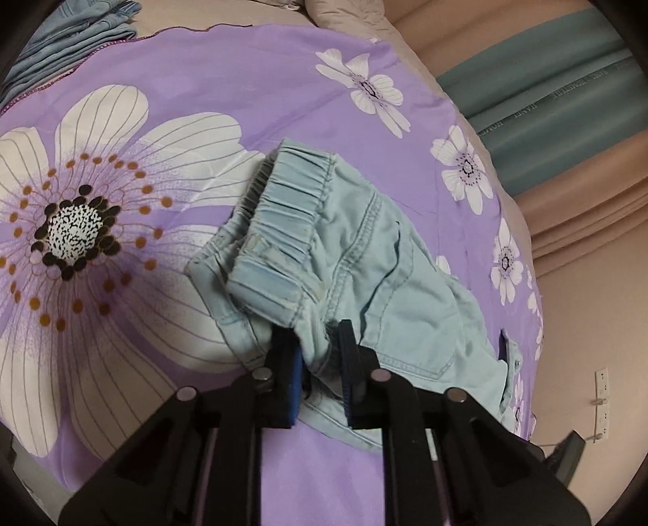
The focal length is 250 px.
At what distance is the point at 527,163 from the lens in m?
0.988

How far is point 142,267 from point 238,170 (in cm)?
8.9

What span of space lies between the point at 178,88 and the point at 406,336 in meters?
0.251

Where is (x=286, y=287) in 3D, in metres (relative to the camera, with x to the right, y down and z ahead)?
(-0.016, 0.009, 0.102)

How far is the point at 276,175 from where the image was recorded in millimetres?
122

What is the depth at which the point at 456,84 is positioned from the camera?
908 mm

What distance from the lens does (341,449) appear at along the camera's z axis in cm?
12.5

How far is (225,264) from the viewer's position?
0.112 m

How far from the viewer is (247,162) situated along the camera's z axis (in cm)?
15.5

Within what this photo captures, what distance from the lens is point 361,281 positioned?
0.133 m

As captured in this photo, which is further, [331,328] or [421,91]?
[421,91]

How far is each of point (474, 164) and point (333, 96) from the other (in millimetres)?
469

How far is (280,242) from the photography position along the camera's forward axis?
0.361 ft

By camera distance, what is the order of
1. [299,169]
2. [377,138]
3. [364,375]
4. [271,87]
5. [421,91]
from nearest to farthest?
[364,375], [299,169], [271,87], [377,138], [421,91]

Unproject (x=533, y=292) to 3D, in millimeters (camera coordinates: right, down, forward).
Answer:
(768, 102, 671)

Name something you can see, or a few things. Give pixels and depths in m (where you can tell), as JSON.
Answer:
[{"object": "pants", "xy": [385, 283], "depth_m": 0.139}, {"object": "curtain", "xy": [567, 121]}, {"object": "elastic waistband", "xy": [291, 202], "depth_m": 0.119}]

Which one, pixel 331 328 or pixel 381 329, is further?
pixel 381 329

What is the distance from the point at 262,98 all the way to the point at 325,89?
5.42 inches
